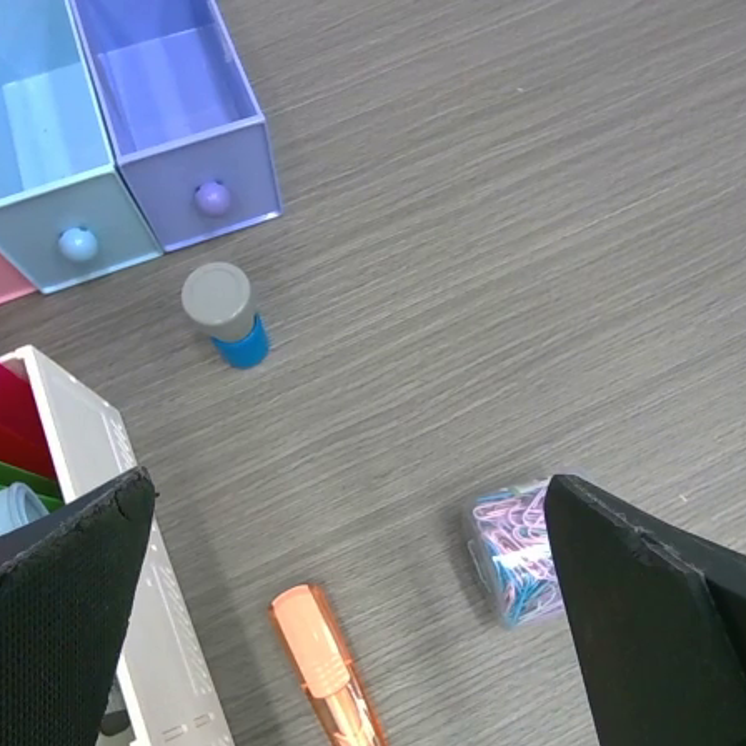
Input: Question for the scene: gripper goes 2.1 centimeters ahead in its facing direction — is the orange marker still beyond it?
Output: no
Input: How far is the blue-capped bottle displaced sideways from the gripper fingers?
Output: 6.0 centimeters left
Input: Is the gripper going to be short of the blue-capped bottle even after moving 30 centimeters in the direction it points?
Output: no
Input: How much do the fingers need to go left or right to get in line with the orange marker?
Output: 1.5 centimeters left
